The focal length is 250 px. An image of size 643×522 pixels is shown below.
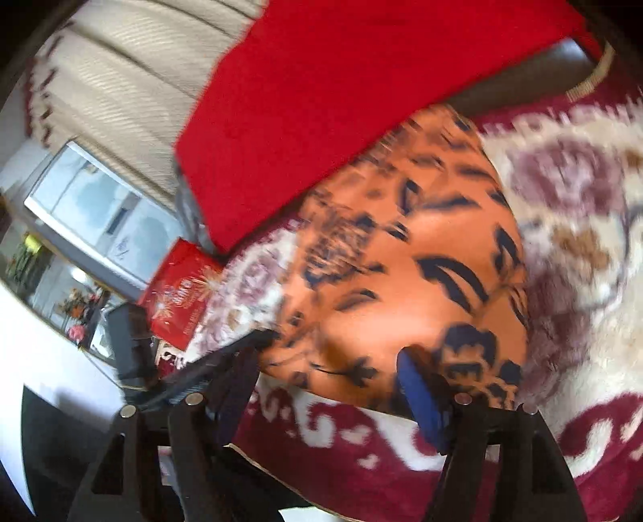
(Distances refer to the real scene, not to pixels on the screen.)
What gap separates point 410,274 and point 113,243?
1.607 m

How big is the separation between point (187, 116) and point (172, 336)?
95.2 centimetres

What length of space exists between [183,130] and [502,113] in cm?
103.4

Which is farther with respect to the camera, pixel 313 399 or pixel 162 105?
pixel 162 105

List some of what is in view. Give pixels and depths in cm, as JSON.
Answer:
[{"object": "garment", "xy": [409, 257], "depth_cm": 15.3}]

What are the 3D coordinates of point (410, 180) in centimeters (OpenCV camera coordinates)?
(7.0, -8.3, 18.3)

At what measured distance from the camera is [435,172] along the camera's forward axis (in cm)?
16.9

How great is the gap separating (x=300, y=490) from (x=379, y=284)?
22.1 cm

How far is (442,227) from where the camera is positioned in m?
0.145

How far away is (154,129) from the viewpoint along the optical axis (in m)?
0.850

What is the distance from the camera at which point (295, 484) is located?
0.194m

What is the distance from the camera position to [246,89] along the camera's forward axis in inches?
20.02

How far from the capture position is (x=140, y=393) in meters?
0.148

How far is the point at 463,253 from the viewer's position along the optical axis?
0.425 feet

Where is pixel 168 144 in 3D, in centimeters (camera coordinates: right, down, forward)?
(-80.4, -70.6, 93.9)

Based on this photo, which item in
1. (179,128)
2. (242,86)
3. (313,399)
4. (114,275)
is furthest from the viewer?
(114,275)

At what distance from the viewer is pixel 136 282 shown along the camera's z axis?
1.159 m

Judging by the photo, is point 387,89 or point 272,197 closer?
point 387,89
